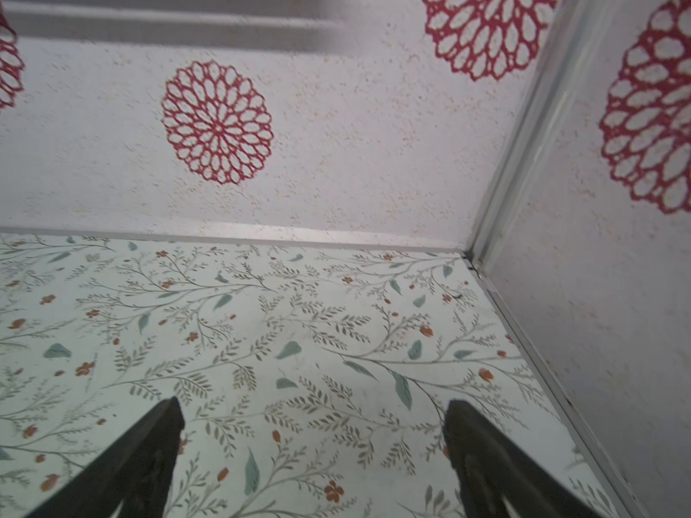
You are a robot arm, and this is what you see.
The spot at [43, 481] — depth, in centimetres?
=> Around 21.4 cm
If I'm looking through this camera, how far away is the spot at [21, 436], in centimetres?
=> Around 23.3 cm
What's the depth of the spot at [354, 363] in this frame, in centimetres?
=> Around 33.5 cm
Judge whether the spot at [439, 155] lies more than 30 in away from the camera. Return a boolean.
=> False
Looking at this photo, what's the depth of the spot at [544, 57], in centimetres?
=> Around 40.5 cm
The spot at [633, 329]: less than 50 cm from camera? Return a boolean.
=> True
